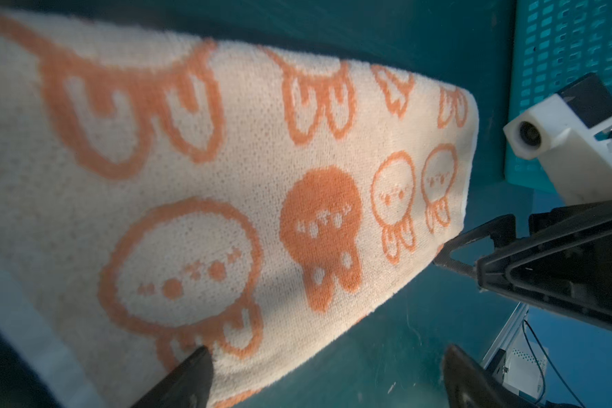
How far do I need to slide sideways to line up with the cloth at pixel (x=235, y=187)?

left: 3.5 cm

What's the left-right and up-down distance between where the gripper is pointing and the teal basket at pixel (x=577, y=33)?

right: 25.3 cm, up: 13.1 cm

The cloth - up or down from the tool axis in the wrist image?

up

